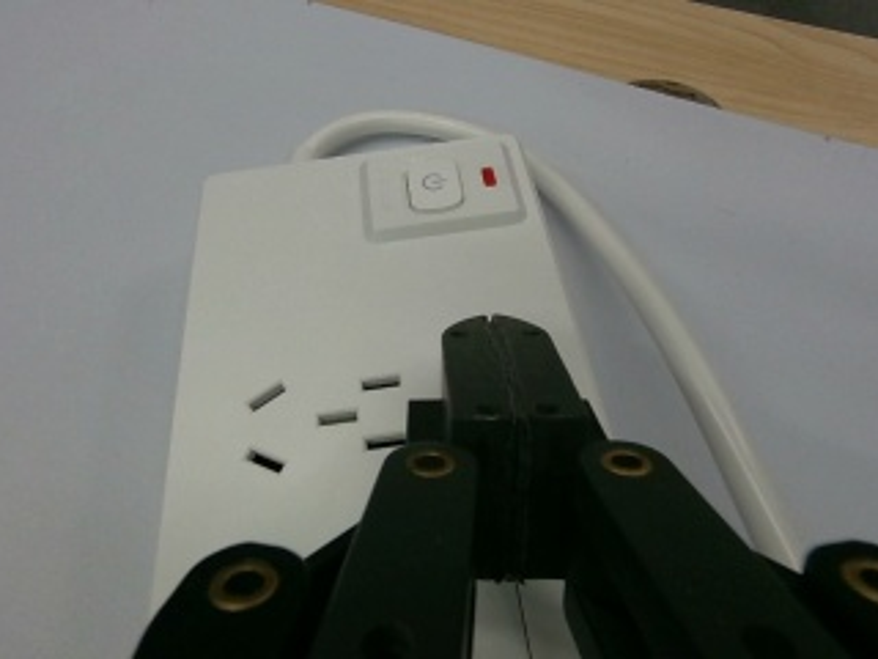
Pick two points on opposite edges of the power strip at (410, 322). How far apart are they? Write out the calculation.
Real size ≈ 8.5 cm
Edge pixels: (178, 394), (558, 277)
Size in the image = sqrt((558 - 178)^2 + (394 - 277)^2) = 398 px
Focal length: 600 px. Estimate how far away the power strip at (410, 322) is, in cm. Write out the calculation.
Distance from the camera = focal length * real size / size in the image = 600 * 8.5 / 398 = 12.8 cm
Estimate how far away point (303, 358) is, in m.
0.13
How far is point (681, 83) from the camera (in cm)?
24.2
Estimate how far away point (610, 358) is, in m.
0.15
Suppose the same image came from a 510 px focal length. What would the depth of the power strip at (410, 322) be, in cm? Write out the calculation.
Distance from the camera = focal length * real size / size in the image = 510 * 8.5 / 398 = 10.9 cm
